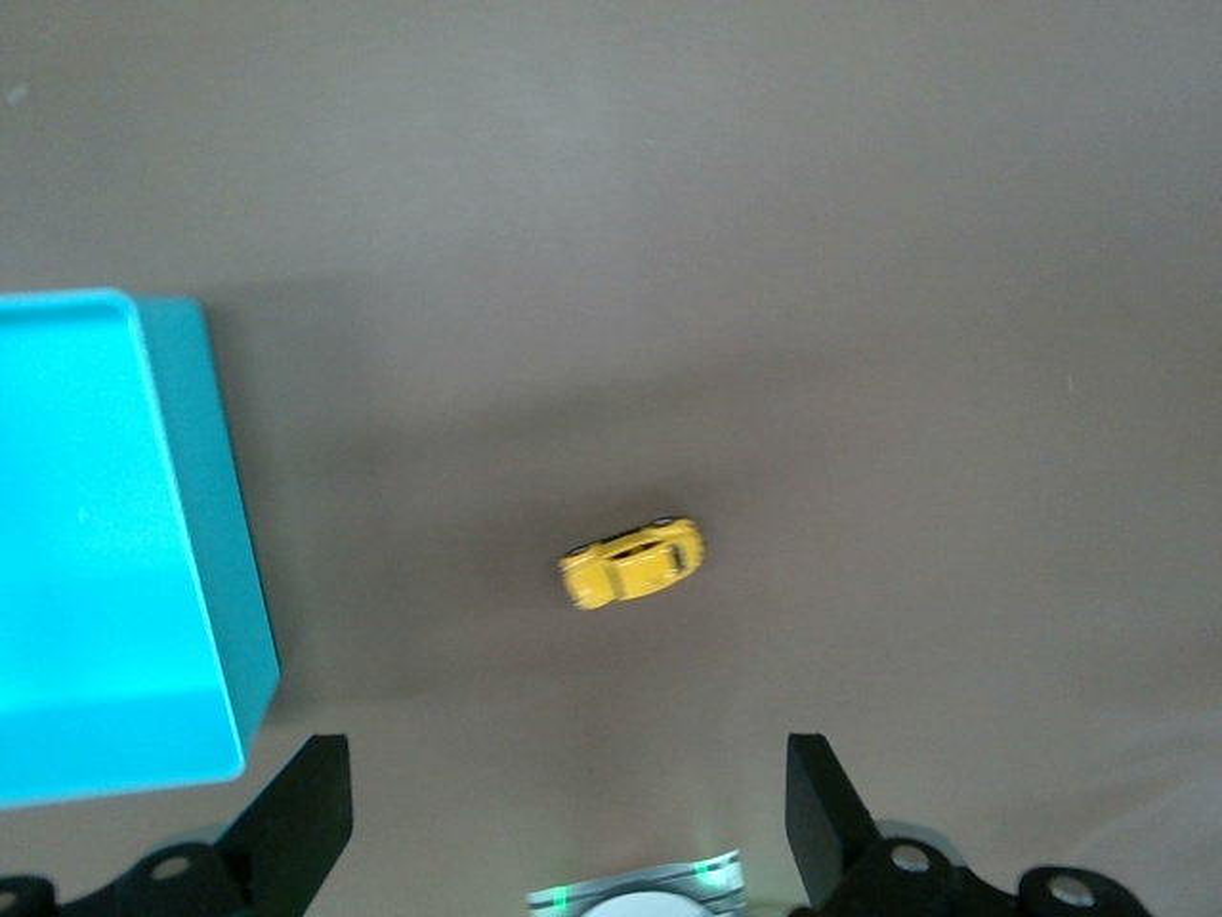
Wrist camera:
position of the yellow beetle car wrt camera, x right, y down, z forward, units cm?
(1.0, 6.9, 52.7)
